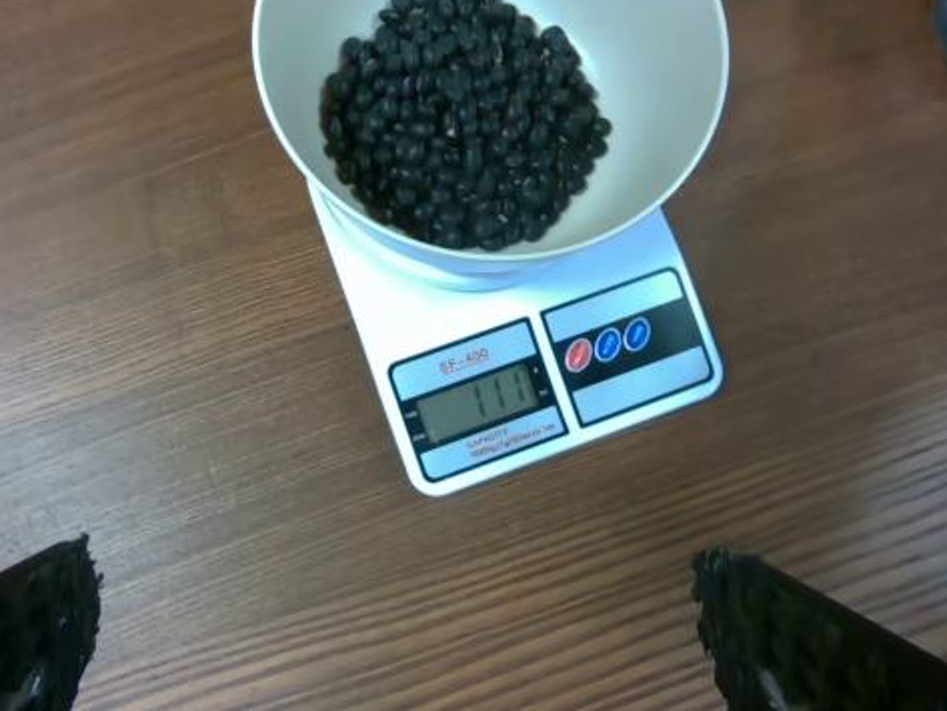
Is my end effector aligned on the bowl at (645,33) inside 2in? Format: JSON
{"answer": false}
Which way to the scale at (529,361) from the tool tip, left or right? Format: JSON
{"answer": "right"}
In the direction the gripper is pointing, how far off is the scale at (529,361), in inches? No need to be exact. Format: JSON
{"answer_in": 7}
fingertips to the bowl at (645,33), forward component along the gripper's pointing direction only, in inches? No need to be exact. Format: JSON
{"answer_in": 9}
